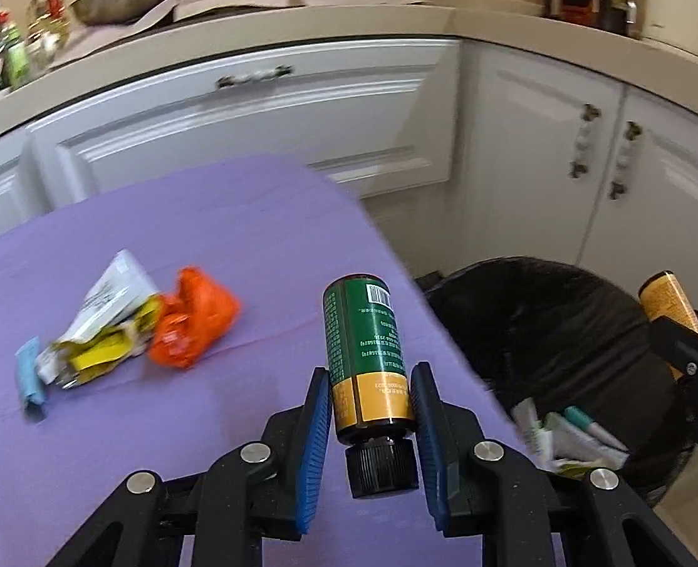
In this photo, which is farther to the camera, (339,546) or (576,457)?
(576,457)

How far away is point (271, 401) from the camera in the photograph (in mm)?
178

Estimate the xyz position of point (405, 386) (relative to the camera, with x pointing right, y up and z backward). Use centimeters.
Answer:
(1.6, -3.0, -10.7)

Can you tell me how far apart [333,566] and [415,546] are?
3.3 centimetres

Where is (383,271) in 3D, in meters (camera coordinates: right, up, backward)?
(0.022, 0.008, -0.247)

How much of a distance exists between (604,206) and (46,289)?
0.693m

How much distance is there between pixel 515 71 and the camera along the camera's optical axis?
0.546 meters

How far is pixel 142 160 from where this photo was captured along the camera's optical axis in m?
0.537

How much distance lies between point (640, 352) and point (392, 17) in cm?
64.4

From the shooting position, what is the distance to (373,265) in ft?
0.824

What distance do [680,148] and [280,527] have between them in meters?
0.540

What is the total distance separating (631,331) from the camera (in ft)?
0.993

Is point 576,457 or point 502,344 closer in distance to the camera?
point 576,457

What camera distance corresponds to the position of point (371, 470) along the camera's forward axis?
9.6 centimetres

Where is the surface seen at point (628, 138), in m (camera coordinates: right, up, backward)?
(0.359, 0.190, -0.374)

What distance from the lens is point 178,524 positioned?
6.4 centimetres

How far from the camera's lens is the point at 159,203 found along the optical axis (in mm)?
348

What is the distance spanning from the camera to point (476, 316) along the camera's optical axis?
1.254ft

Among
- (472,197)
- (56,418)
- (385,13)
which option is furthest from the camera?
(472,197)

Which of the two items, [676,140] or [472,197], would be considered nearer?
[676,140]

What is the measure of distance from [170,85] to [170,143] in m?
0.097

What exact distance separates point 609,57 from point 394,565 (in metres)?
0.562

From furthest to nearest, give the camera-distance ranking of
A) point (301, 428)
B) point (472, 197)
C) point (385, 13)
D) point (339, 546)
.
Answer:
point (472, 197), point (385, 13), point (339, 546), point (301, 428)
